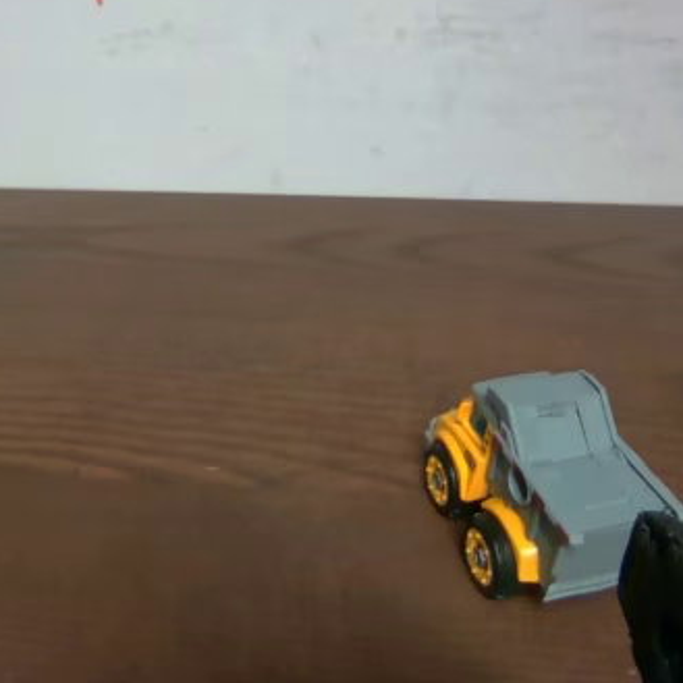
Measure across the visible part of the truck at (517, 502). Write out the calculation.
Physical size ≈ 7.6 cm
Edge pixels: (462, 540), (616, 435)
Size in pixels = √((616 - 462)² + (540 - 435)²) = 186 px
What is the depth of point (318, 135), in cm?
59.0
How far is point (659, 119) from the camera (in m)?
0.551
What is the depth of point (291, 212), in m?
0.589
